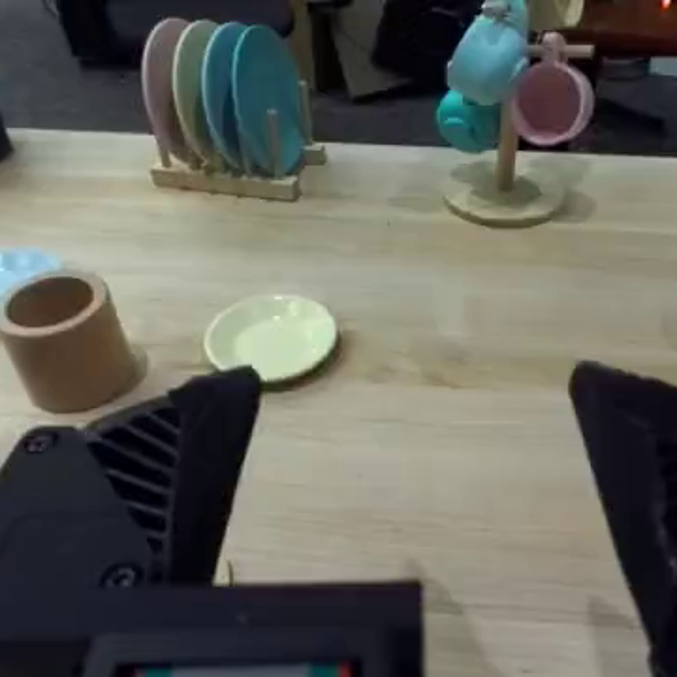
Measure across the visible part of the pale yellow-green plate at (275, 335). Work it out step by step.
Real size ≈ 8.0 cm
Opposite edges: (205, 339), (337, 339)
Size in pixels = 337 - 205 = 132 px
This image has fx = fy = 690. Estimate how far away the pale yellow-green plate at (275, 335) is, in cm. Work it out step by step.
Depth = focal length · real size / size in pixels = 690 · 8.0 / 132 = 41.8 cm
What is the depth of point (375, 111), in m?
2.835
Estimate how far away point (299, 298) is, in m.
0.448
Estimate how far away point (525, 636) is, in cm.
28.8
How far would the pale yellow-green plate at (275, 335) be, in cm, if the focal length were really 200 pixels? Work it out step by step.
Depth = focal length · real size / size in pixels = 200 · 8.0 / 132 = 12.1 cm
